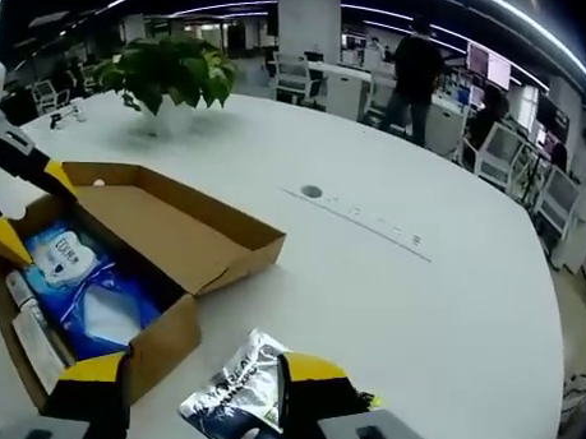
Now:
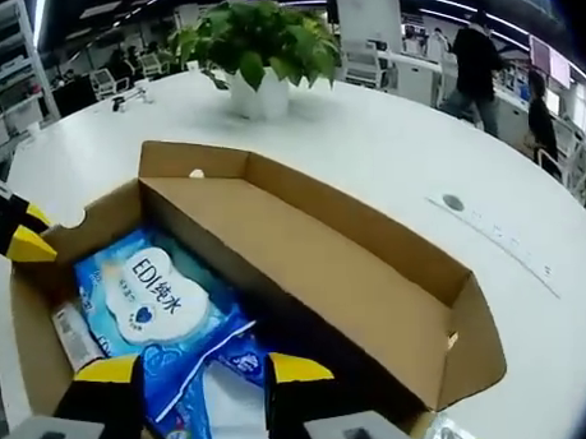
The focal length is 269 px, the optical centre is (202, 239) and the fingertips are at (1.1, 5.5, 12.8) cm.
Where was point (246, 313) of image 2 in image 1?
[112, 259]
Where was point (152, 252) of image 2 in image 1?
[67, 234]
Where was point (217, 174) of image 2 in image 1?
[115, 182]
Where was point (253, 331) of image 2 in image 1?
[115, 268]
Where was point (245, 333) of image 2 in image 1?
[110, 269]
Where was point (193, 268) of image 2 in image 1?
[89, 240]
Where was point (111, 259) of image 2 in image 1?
[43, 240]
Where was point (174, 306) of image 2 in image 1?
[75, 261]
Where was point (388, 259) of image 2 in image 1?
[223, 231]
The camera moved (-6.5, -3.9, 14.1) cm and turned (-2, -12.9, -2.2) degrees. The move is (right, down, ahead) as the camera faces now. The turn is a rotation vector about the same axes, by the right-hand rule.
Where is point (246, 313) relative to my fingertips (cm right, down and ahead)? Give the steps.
Match in image 1: (112, 259)
Lens distortion: too large to triangulate
Depth by eye ≈ 17.0 cm
Right of the camera ≈ 2.9 cm
Down from the camera ≈ 4.9 cm
From the fingertips = (right, down, depth) - fingertips = (2.9, 4.9, 17.0) - (1.1, 5.5, 12.8) = (1.8, -0.6, 4.2) cm
If I closed now, would that point be between the fingertips? no
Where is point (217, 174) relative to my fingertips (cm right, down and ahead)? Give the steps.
Match in image 1: (115, 182)
Lens distortion: too large to triangulate
Depth by eye ≈ 32.1 cm
Right of the camera = (x - centre x) × depth / focal length = (217 - 202) × 32.1 / 269 = 1.8 cm
Down from the camera = (y - centre y) × depth / focal length = (174 - 239) × 32.1 / 269 = -7.8 cm
From the fingertips = (right, down, depth) - fingertips = (1.8, -7.8, 32.1) - (1.1, 5.5, 12.8) = (0.7, -13.3, 19.3) cm
If I closed now, would that point be between the fingertips? no
